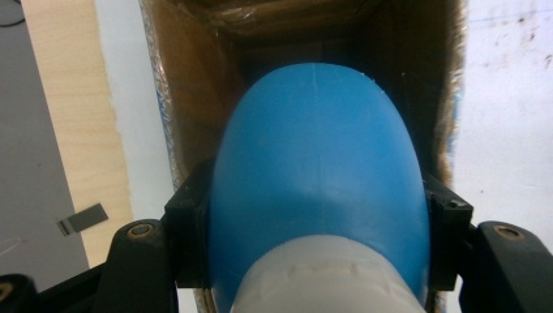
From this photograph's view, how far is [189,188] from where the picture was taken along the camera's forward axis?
82 mm

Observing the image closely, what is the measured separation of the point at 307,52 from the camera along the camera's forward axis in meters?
0.246

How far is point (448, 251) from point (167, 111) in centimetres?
9.9

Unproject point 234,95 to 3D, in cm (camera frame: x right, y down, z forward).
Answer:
(-2.8, -4.0, 18.7)

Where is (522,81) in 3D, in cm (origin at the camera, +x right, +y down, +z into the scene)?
(21.4, -6.6, 24.5)

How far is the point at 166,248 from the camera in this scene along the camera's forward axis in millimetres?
65

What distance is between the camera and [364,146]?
0.072 m

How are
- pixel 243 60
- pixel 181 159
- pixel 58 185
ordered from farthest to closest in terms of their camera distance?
pixel 58 185, pixel 243 60, pixel 181 159

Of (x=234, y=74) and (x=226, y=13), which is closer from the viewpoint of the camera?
(x=226, y=13)

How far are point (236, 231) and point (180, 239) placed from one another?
0.055 feet

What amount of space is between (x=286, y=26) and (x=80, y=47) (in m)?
0.226

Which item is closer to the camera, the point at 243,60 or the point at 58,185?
the point at 243,60

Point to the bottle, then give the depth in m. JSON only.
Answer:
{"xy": [320, 176], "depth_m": 0.068}

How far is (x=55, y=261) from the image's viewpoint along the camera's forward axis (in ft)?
3.720

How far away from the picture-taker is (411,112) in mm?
110

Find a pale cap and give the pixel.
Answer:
[326,277]

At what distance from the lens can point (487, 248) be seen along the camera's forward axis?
6.4 cm

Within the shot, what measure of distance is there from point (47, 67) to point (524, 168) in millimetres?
476

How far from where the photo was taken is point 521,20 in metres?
0.236
